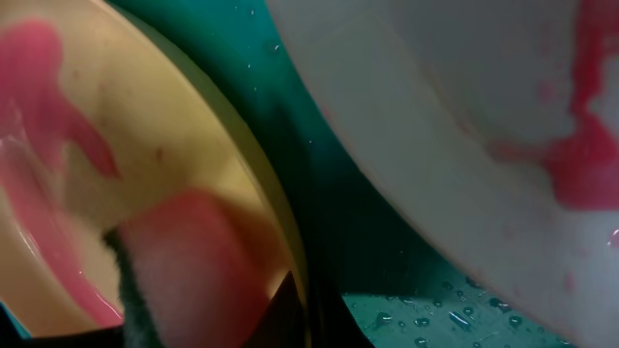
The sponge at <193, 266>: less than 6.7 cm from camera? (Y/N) N
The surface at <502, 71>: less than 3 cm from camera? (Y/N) N
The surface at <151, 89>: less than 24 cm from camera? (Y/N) Y
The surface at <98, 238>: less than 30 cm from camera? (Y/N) Y
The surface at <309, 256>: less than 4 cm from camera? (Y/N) N
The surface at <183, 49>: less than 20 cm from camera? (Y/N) Y
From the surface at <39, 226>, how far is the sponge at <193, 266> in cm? They're about 9.7 cm apart.
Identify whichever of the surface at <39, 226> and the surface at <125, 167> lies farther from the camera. The surface at <39, 226> is more distant.
